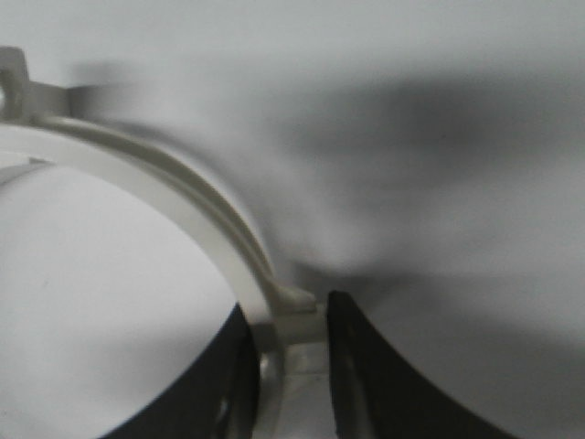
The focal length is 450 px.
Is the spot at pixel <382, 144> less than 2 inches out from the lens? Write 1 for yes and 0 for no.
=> 0
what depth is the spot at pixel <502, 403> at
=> 5 inches.
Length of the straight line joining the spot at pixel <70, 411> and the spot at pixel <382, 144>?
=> 5 inches.
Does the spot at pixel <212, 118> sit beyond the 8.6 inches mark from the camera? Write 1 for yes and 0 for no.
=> 0
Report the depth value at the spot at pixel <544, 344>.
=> 5 inches.
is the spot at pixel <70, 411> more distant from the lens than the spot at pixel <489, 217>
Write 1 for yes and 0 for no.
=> 1
